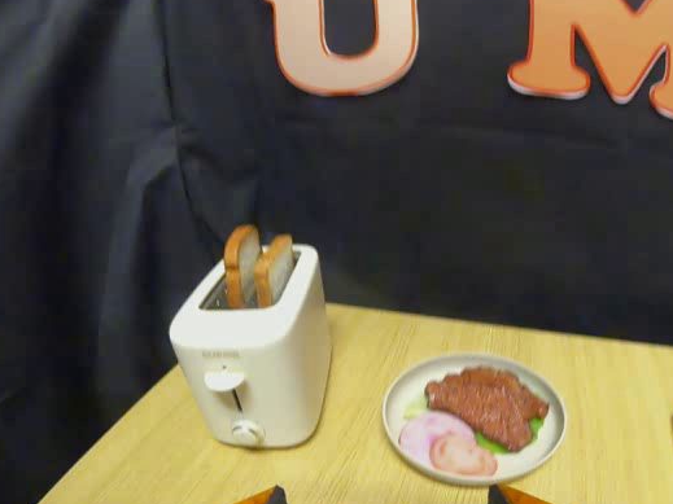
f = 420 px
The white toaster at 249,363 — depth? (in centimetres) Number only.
34.8
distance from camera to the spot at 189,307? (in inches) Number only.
15.5
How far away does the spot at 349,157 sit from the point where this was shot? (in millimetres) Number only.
695
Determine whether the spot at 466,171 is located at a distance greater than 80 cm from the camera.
No.
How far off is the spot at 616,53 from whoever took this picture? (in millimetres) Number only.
423
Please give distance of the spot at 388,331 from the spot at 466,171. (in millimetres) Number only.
305
